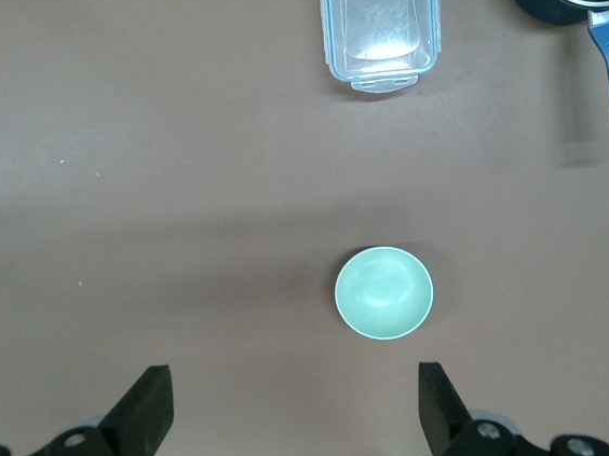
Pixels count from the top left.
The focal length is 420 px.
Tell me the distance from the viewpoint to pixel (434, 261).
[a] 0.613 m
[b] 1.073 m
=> a
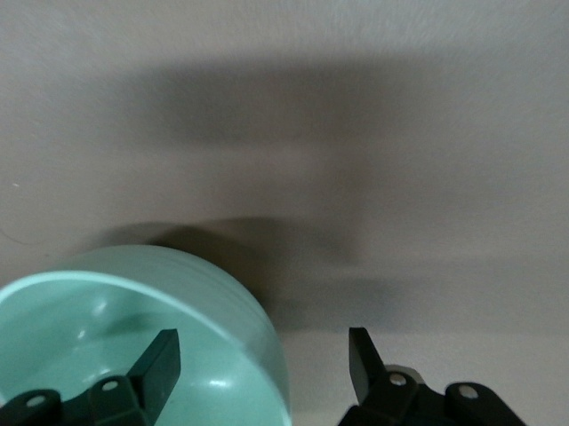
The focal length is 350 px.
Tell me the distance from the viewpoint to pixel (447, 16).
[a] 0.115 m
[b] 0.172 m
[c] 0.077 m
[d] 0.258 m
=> a
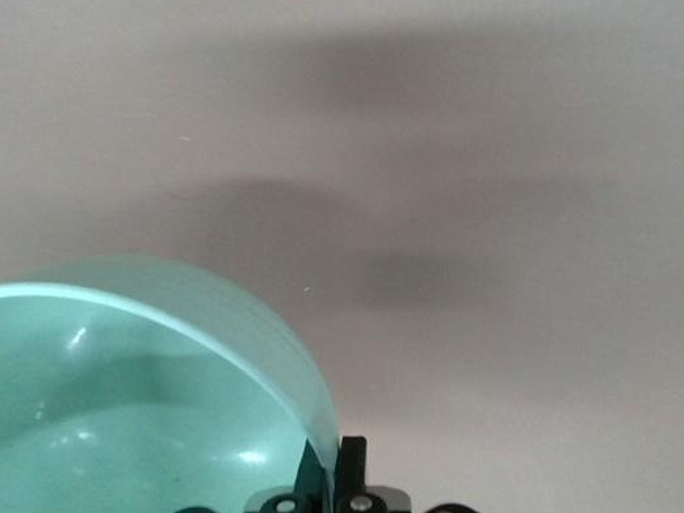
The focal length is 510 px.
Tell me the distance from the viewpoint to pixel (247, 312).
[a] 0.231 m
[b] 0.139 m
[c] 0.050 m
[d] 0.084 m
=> b
